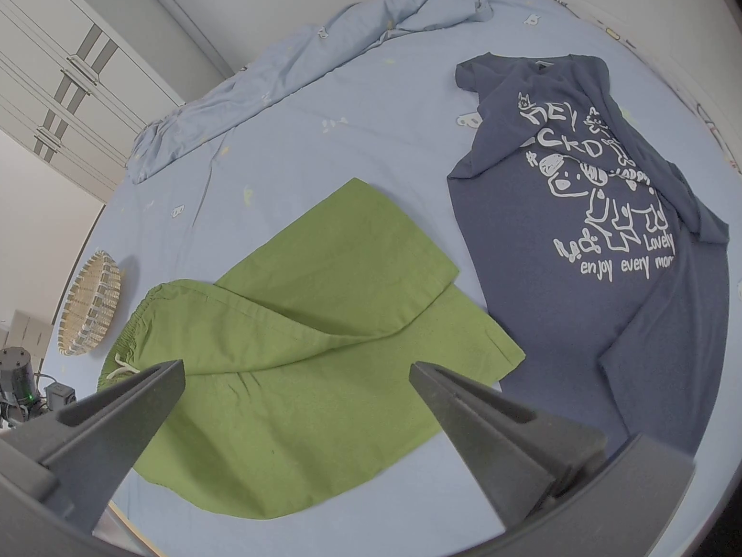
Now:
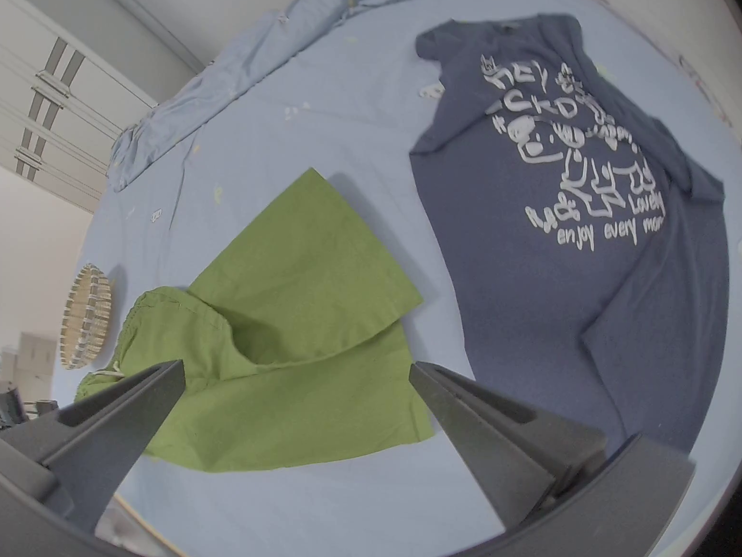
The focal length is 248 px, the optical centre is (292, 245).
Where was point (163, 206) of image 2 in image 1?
[186, 203]
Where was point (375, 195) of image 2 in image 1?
[413, 214]
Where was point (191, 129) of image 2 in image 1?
[220, 130]
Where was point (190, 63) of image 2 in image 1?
[219, 67]
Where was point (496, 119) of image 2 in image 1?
[529, 154]
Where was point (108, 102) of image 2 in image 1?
[136, 95]
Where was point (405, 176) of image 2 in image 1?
[442, 198]
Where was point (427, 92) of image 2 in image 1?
[465, 121]
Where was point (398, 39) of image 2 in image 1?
[437, 67]
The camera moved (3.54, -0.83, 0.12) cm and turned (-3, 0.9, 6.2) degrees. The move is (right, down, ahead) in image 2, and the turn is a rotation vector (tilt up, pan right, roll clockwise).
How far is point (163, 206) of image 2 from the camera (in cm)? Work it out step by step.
Match in image 1: (186, 203)
Lens distortion: too large to triangulate
Depth by eye ≈ 53.8 cm
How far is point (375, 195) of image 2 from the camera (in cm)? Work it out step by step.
Match in image 1: (413, 214)
Lens distortion: too large to triangulate
Depth by eye ≈ 25.1 cm
